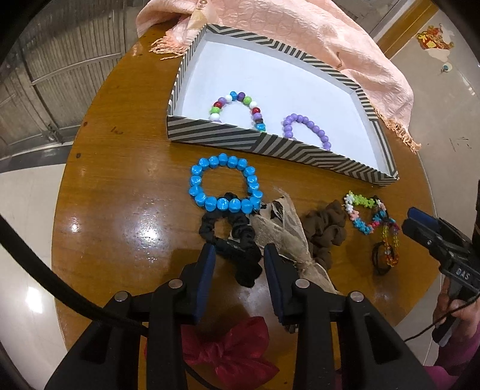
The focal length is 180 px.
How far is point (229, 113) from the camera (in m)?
0.183
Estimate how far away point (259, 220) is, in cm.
13.4
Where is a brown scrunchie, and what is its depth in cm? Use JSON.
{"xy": [324, 226], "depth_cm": 16.0}
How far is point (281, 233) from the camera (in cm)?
13.0
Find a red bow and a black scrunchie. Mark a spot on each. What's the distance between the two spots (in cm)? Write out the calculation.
Red bow: pixel (252, 343), depth ≈ 11.0 cm
Black scrunchie: pixel (245, 255), depth ≈ 12.6 cm
Difference in the image plane ≈ 7.1 cm
Depth difference = 12.6 - 11.0 = 1.6 cm
Straight-line distance = sqrt(difference in the image plane^2 + depth difference^2) = sqrt(7.1^2 + 1.6^2) = 7.3 cm
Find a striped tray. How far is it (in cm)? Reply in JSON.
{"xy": [182, 129], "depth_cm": 13.8}
